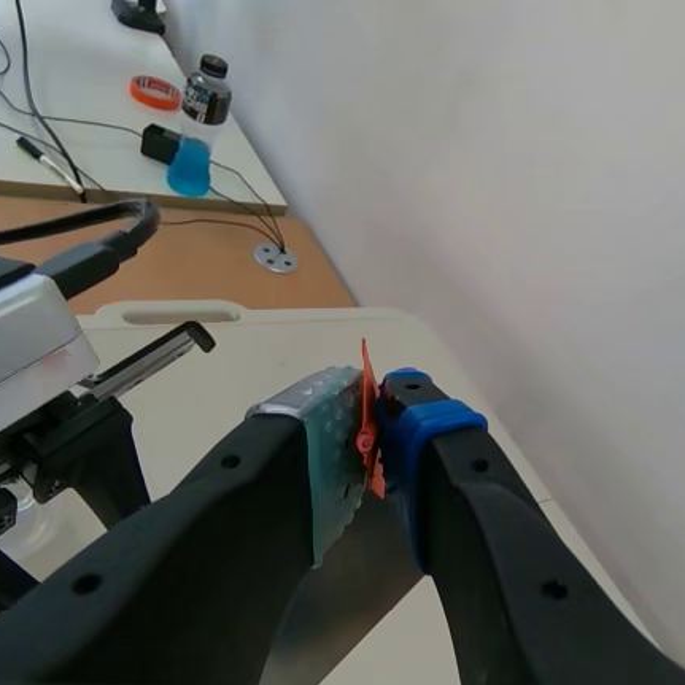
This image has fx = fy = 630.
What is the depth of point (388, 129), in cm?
93.5
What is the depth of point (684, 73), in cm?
59.2
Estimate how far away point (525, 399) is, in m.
0.79
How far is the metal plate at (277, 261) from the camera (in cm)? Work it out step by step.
Physical size: about 7.1 cm
Edges: (255, 249), (296, 268)
Size in pixels = sqrt((296 - 255)^2 + (268 - 249)^2) = 45 px
Depth = focal length * physical size / size in pixels = 630 * 7.1 / 45 = 99.4 cm
